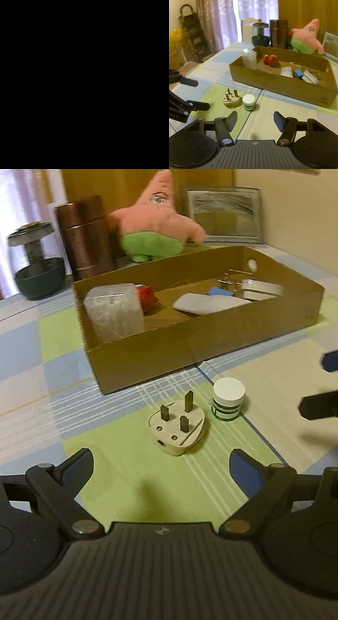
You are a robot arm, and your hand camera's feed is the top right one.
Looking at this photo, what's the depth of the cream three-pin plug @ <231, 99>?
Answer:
Close to 25.0 cm.
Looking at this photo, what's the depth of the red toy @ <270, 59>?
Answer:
Close to 37.1 cm.
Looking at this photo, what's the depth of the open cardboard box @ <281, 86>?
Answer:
Close to 24.9 cm.
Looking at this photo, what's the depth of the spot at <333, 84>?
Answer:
Close to 21.2 cm.
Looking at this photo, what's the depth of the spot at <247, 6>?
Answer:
Close to 115.9 cm.
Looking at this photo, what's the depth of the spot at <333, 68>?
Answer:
Close to 37.0 cm.
